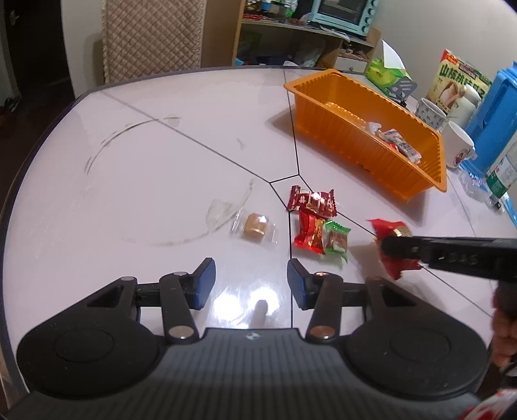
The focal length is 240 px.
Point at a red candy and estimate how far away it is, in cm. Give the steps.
Pixel: (320, 203)
Edge pixels: (289, 198), (335, 204)
Span in the image = √((335 - 289)² + (204 - 198)²) = 46 px
Physical span ≈ 5.3 cm
Distance = focal length × physical span / span in the image = 240 × 5.3 / 46 = 27.7 cm
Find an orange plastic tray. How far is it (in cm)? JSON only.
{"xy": [318, 118], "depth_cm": 32.6}
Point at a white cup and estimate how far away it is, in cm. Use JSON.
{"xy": [428, 111], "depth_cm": 46.8}
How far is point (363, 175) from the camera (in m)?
0.330
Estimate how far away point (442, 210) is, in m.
0.325
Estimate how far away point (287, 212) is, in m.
0.266
